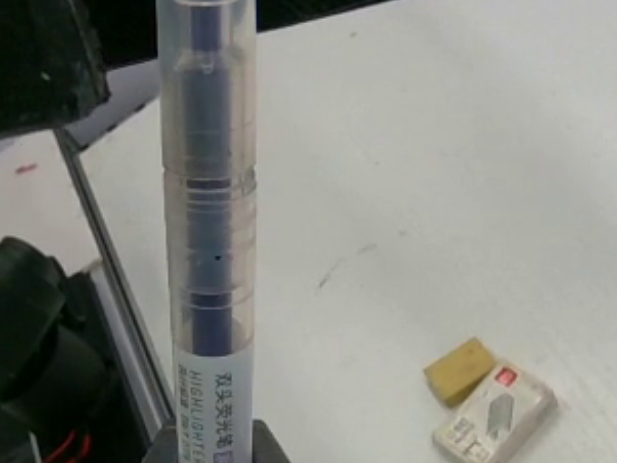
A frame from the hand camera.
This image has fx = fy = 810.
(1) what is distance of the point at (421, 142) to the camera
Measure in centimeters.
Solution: 52.7 centimeters
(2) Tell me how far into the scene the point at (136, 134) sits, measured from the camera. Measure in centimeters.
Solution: 65.5 centimeters
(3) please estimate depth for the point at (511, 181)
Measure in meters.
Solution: 0.481 meters
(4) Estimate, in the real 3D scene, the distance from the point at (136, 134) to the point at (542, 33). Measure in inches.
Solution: 12.3 inches
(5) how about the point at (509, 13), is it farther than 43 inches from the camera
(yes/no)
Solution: no
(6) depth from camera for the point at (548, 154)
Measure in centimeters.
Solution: 48.2 centimeters
